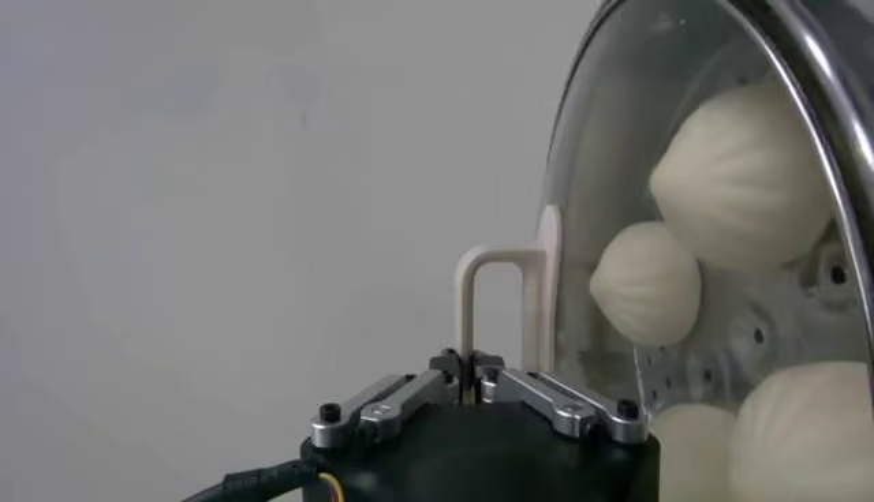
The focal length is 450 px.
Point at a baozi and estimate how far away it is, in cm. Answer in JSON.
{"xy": [645, 287], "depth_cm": 25.4}
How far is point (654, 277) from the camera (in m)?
0.25
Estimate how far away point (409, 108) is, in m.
0.48
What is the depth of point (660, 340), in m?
0.26
